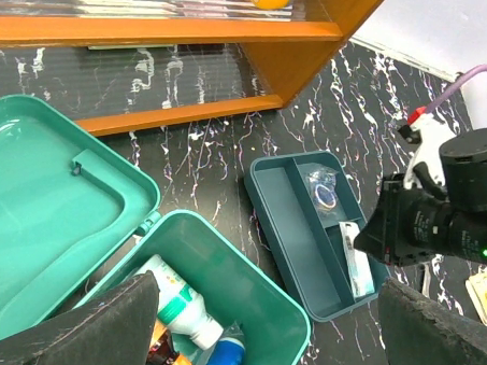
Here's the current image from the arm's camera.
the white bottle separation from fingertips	25.6 centimetres
